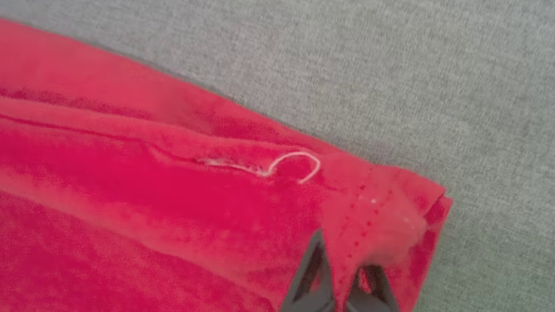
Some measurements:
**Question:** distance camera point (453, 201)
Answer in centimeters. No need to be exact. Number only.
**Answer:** 15

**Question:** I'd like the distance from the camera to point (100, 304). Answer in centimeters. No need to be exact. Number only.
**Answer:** 17

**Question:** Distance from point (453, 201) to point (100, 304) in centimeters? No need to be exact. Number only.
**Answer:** 14

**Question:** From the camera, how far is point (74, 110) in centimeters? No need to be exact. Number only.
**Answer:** 18

